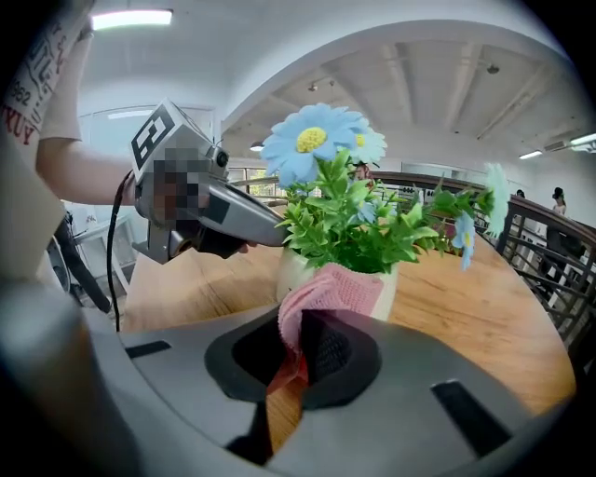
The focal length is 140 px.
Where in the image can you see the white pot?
(291, 265)

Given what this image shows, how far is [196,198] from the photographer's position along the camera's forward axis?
9.2 centimetres

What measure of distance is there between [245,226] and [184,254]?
0.275 m

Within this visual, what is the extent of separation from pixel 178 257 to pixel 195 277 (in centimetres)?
11.1

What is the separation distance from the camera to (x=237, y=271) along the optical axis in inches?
8.84

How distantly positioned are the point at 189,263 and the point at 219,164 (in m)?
0.216

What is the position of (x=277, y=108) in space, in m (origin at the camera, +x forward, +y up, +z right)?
(3.257, 3.637, -0.621)

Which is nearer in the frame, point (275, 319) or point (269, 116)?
point (275, 319)

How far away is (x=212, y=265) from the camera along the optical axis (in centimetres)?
23.8

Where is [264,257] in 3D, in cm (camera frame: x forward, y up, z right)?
(27.0, -4.6, -6.8)

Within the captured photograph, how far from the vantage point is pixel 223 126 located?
6.657 feet

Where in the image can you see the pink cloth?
(334, 288)

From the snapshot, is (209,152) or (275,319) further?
(209,152)

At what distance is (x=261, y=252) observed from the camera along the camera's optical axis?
0.291 meters

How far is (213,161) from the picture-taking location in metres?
0.131

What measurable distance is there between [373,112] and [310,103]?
81.62 inches

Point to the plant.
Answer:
(358, 224)

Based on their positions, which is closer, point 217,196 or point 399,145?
point 217,196

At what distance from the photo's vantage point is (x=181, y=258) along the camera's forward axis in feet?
0.841

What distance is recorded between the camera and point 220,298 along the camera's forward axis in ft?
0.543
